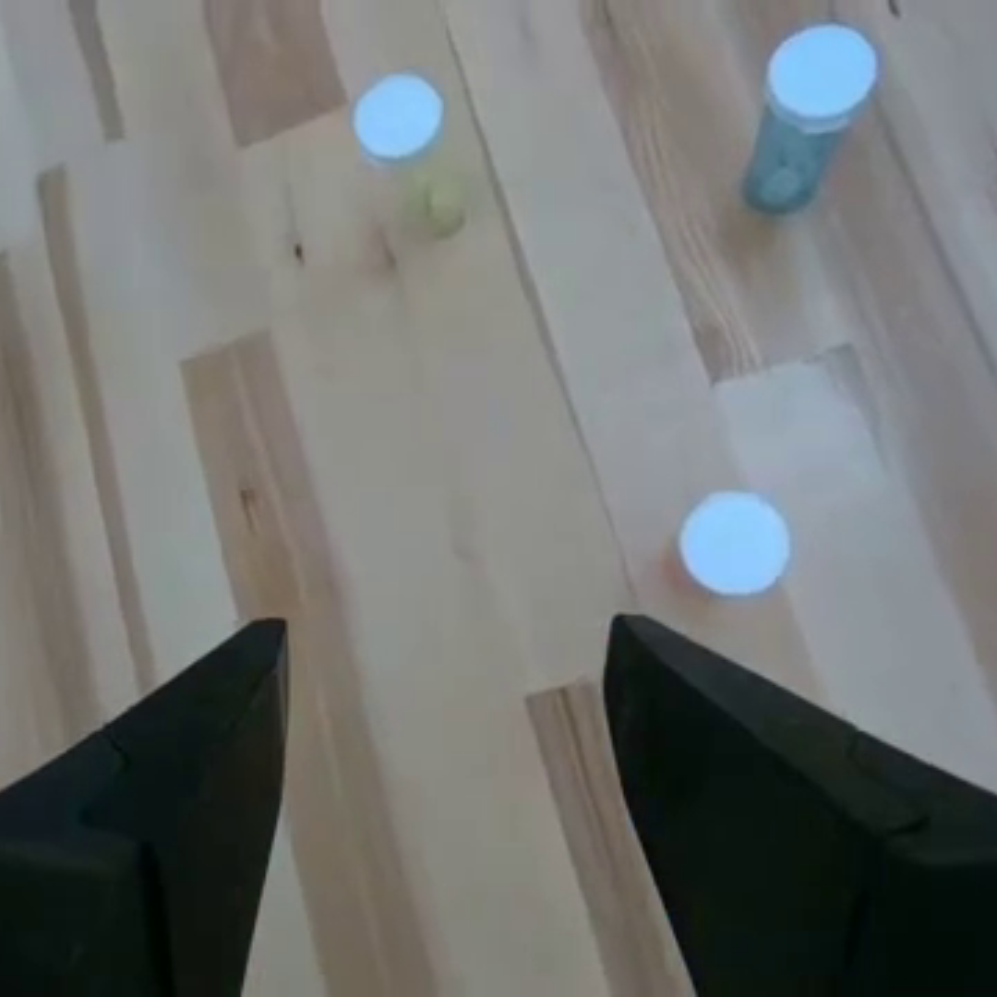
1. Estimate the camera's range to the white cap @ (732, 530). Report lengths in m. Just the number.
0.229
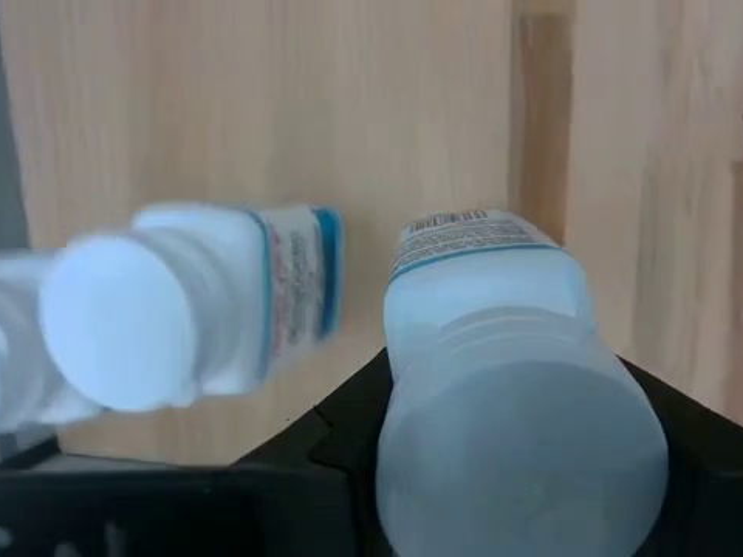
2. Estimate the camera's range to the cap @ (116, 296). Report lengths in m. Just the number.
0.107
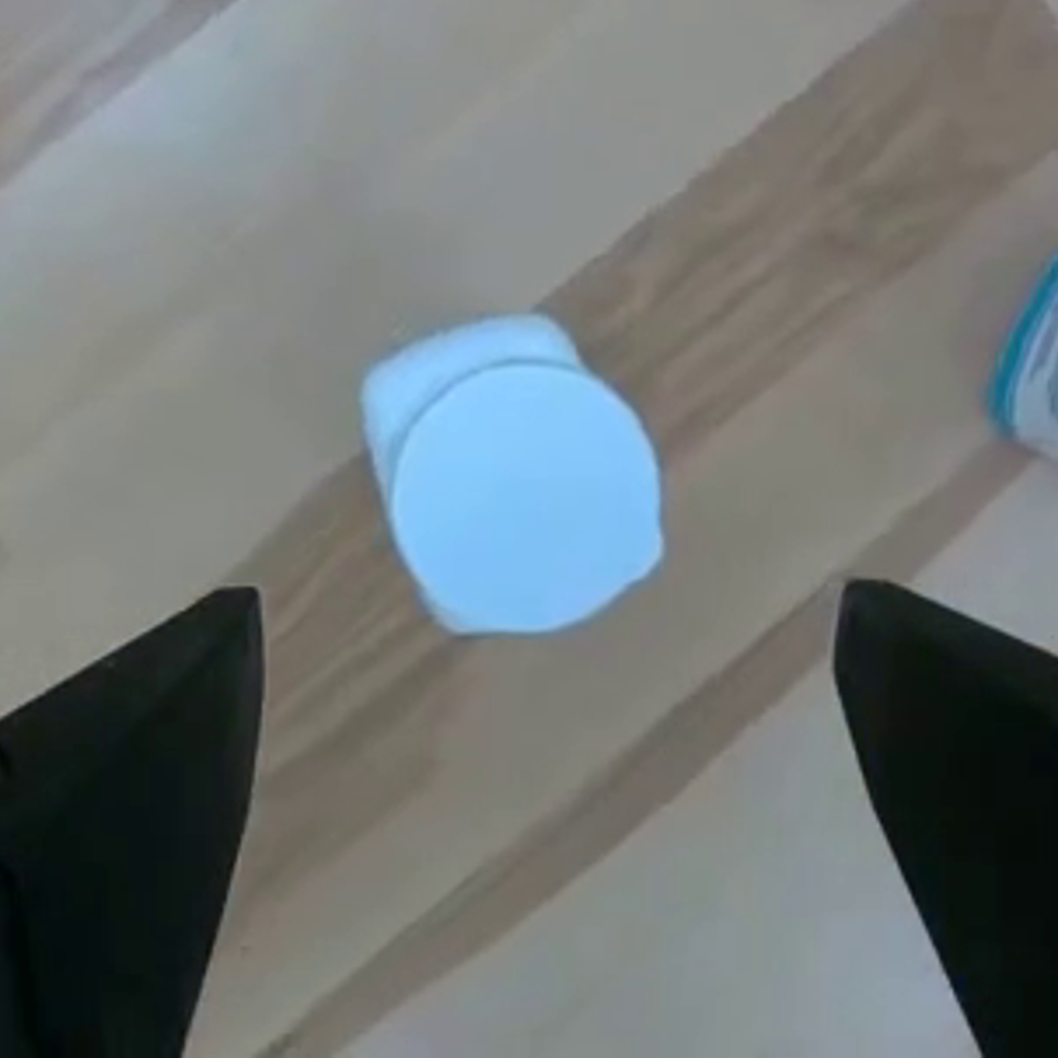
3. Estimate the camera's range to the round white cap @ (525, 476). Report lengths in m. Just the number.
0.163
